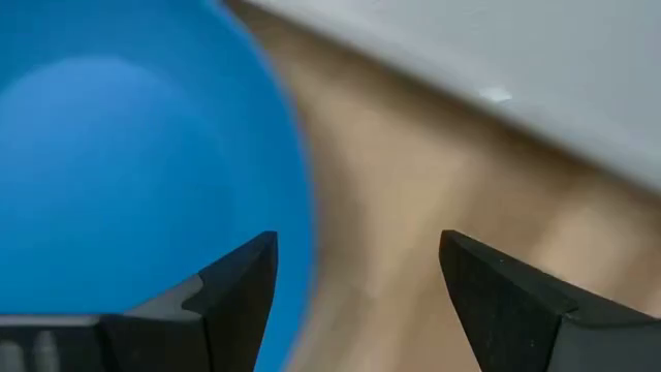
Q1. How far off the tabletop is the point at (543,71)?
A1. 0.0 centimeters

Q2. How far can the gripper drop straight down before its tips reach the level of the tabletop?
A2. 4.3 centimeters

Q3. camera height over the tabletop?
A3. 15.3 centimeters

